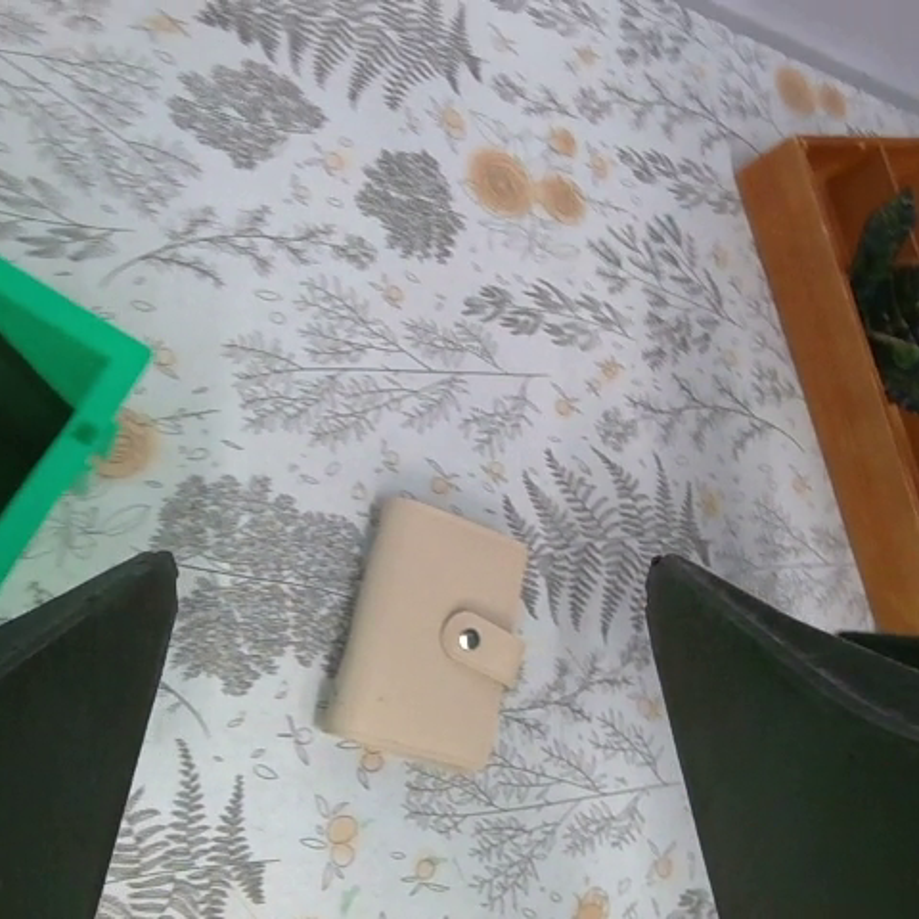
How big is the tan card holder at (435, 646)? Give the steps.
Actual span: about 10.4 cm
Edges: (405, 754), (468, 521)
Span in pixels = sqrt((468 - 405)^2 + (754 - 521)^2) = 241 px
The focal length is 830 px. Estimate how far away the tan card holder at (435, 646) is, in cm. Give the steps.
Distance = focal length * actual span / span in pixels = 830 * 10.4 / 241 = 35.8 cm
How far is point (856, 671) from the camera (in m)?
0.092
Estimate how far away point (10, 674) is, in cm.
9.1
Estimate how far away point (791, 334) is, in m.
0.523
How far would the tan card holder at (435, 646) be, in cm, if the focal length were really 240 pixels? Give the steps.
Distance = focal length * actual span / span in pixels = 240 * 10.4 / 241 = 10.4 cm
